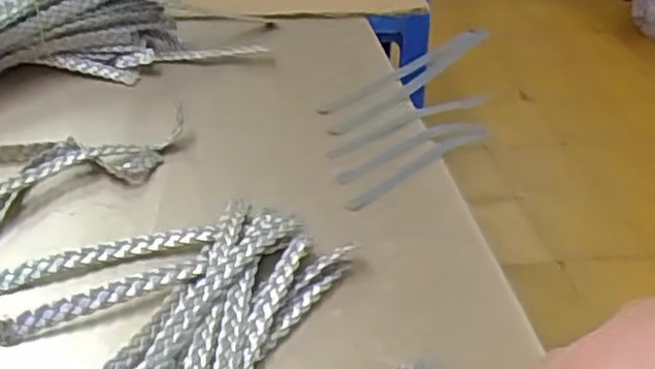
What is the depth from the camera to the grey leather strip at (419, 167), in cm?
48.8
